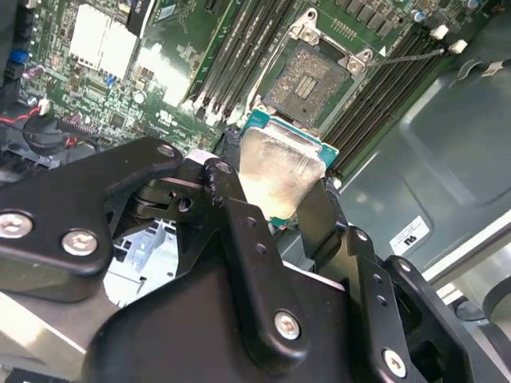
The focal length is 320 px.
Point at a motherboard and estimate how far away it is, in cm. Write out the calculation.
Pixel: (176, 71)
Edges: (21, 85), (420, 85)
Apparent size = 420 - 21 = 399 px
Physical size ≈ 34.5 cm
Depth = focal length × physical size / apparent size = 320 × 34.5 / 399 = 27.7 cm
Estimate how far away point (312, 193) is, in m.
0.15
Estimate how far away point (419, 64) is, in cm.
25.6
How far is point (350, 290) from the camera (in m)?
0.09
